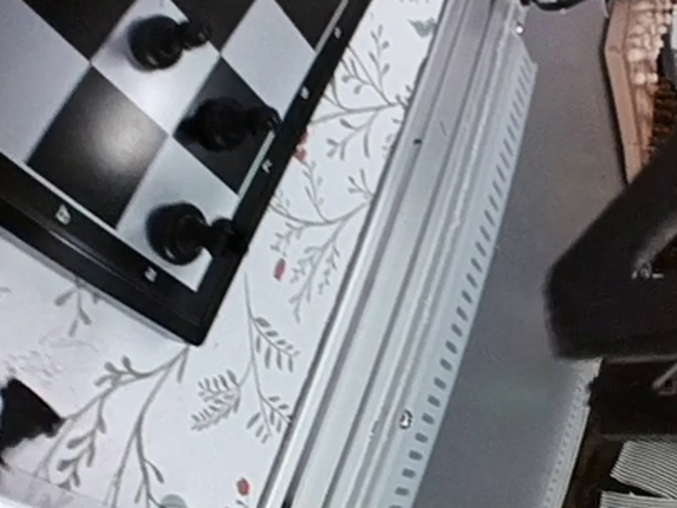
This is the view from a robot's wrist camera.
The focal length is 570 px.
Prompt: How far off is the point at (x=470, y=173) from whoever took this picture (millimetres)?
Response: approx. 325 millimetres

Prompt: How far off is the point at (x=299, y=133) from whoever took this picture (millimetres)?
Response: approx. 196 millimetres

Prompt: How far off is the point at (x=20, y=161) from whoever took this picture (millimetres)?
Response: approx. 120 millimetres

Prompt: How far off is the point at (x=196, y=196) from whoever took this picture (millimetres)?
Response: approx. 165 millimetres

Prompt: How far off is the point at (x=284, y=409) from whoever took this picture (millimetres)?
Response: approx. 225 millimetres

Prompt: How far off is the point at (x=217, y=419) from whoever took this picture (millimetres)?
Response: approx. 198 millimetres

